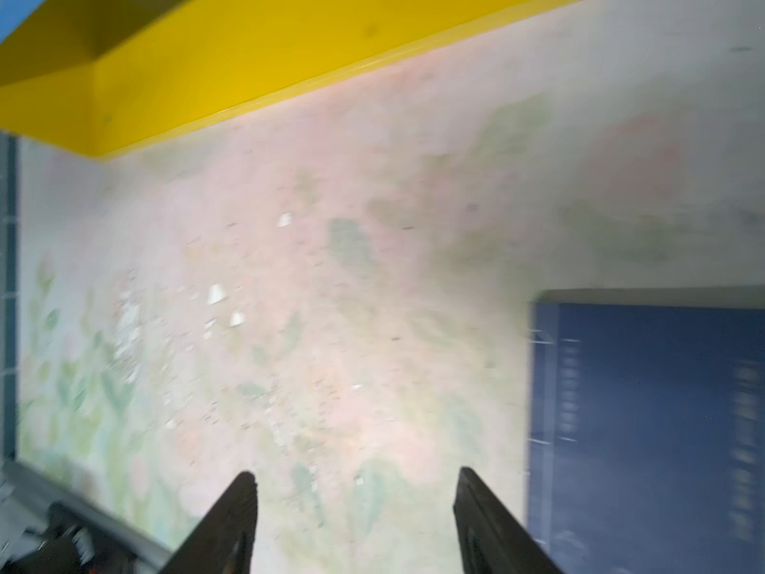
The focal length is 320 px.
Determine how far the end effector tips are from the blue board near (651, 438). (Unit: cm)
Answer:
approximately 14.7 cm
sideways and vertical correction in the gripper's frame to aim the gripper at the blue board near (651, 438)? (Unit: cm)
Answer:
13.8 cm to the right; 3.0 cm down
